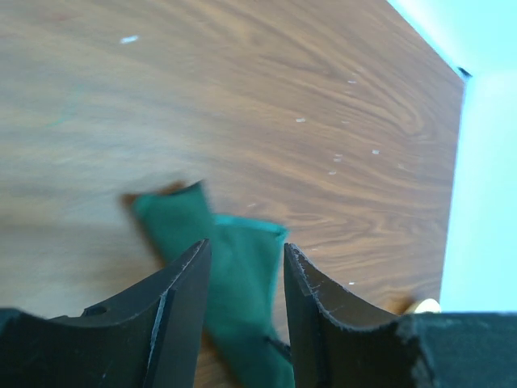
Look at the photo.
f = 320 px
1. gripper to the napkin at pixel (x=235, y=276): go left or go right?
left
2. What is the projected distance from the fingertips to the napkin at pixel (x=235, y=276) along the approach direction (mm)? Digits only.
58
